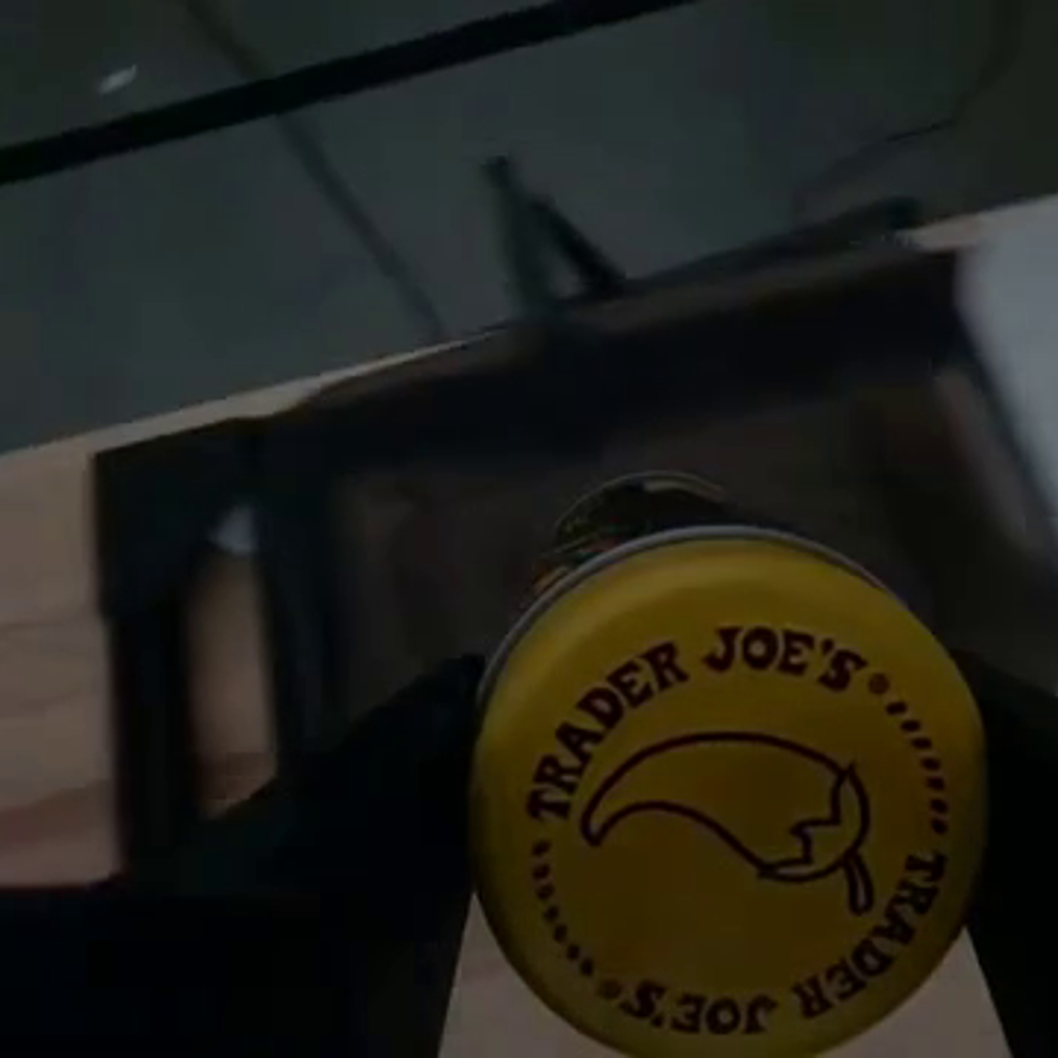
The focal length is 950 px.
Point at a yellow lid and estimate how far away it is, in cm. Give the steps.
Location: (730, 759)
Endpoints: (471, 796), (983, 796)
Span in pixels = 983 - 471 = 512 px
True span ~ 4.4 cm
Distance = focal length * true span / span in pixels = 950 * 4.4 / 512 = 8.2 cm
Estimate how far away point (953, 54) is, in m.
1.42
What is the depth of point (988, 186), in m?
1.35
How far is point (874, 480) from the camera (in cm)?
31.9
